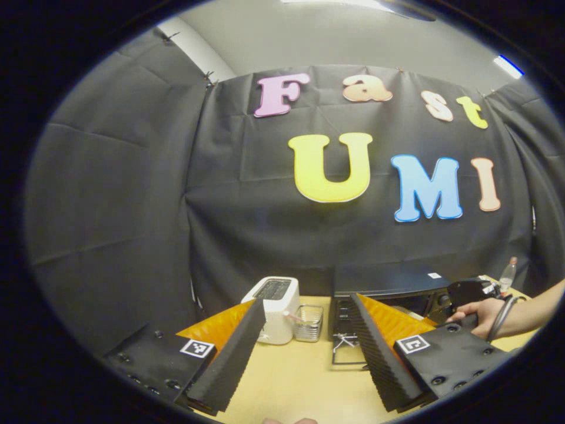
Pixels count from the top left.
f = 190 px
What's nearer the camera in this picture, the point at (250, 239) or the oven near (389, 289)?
The oven near (389, 289).

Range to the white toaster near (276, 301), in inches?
17.8 inches or so.

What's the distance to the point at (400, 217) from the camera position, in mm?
It's about 645 millimetres away.

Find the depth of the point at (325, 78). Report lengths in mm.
724 millimetres.

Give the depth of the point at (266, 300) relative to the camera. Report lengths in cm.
45.7 centimetres.

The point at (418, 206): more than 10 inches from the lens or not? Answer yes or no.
Yes.

